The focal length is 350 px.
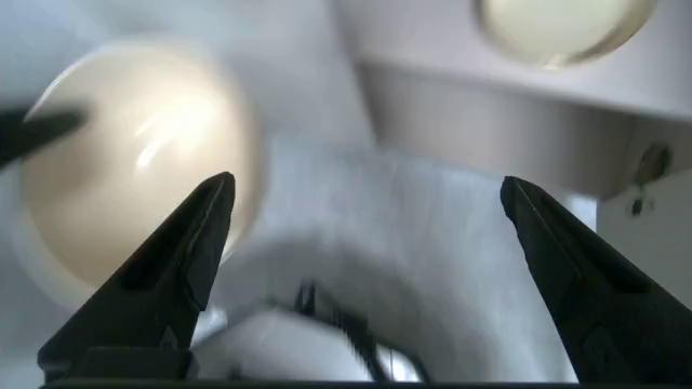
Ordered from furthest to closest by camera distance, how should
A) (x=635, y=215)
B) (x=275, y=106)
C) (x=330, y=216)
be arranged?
(x=330, y=216)
(x=275, y=106)
(x=635, y=215)

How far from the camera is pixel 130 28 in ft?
1.478

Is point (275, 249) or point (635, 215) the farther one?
point (275, 249)

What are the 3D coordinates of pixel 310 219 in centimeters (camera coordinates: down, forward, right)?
(5.8, 78.8, -7.5)

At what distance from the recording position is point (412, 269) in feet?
2.359

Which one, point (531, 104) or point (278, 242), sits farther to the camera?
point (278, 242)

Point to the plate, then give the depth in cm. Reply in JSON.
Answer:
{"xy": [562, 24], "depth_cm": 35.3}

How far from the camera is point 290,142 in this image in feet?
2.745

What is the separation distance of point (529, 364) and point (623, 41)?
0.557 meters

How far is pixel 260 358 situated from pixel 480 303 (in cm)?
41.9

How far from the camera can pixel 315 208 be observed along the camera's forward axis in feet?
2.595

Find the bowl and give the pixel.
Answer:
(130, 161)

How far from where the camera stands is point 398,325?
70.4cm

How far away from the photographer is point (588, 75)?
0.335 metres

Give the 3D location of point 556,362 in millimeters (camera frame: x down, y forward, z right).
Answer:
(306, 633, 383)

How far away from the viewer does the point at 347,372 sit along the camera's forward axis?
520mm

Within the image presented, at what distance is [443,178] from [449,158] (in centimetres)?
12.7

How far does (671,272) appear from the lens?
355 mm

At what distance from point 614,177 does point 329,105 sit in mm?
420
